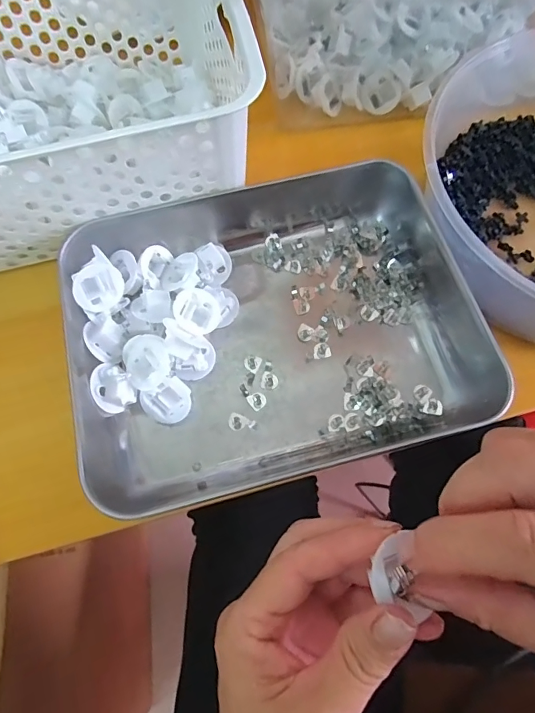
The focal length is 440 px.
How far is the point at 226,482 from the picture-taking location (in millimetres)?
281

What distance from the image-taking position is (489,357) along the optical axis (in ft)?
0.893

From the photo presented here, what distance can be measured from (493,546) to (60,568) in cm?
40.3

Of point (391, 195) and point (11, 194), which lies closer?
point (11, 194)

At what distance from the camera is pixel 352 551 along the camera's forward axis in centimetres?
17.2

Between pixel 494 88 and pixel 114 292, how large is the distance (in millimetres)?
365

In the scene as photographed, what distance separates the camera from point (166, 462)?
0.283 m

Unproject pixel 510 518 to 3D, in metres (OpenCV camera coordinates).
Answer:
(0.072, 0.048, 0.130)

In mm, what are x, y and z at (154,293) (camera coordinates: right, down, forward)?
(-78, -44, 303)

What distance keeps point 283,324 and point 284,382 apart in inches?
1.74

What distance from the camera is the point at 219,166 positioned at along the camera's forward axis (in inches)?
11.24

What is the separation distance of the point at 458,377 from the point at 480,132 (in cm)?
21.3

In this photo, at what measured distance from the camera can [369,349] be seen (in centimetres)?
31.1

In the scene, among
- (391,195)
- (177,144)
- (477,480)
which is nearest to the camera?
(477,480)

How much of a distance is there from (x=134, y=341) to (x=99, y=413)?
0.167 feet

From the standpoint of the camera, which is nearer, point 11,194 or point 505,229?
point 11,194

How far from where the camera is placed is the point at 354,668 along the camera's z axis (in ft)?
0.516

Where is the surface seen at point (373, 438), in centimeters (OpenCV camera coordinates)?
(7.0, 5.4, 29.0)

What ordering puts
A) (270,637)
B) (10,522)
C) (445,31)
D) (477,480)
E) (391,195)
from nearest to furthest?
(477,480), (270,637), (10,522), (391,195), (445,31)

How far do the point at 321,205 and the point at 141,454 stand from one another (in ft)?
0.761

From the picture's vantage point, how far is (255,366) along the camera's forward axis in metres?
0.306

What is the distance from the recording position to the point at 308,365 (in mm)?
307

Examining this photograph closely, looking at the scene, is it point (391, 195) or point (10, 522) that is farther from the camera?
point (391, 195)
